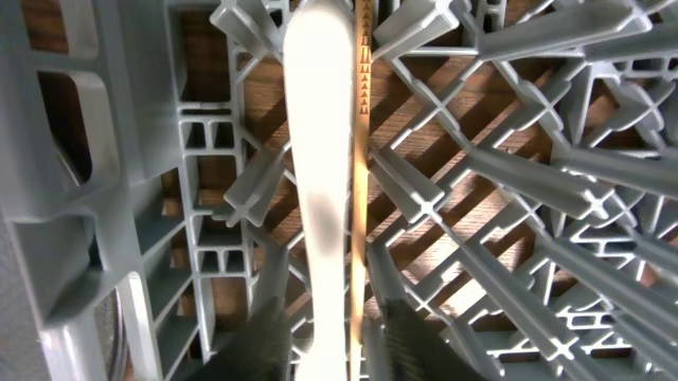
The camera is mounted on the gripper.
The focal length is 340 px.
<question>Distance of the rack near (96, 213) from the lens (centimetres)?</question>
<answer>around 11.0 centimetres</answer>
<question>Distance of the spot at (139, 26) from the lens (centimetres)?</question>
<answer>around 12.9 centimetres</answer>
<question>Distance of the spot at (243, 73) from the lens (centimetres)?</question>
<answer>around 15.8 centimetres</answer>
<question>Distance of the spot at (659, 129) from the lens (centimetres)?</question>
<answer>around 17.5 centimetres</answer>
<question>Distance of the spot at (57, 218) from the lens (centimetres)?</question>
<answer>around 9.8 centimetres</answer>
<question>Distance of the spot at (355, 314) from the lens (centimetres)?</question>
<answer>around 18.9 centimetres</answer>
